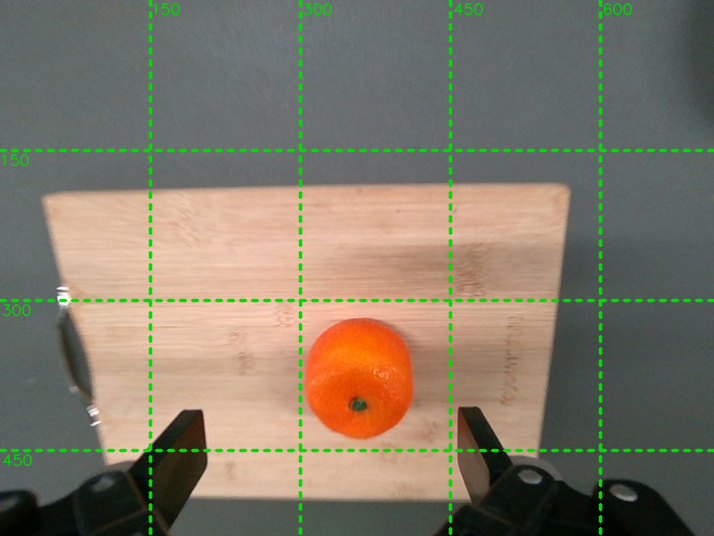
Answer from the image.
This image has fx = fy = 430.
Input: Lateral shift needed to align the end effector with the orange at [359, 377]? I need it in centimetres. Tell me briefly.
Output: 1.0 centimetres to the right, approximately.
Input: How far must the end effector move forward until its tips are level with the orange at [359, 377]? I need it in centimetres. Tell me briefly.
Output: 8.1 centimetres more.
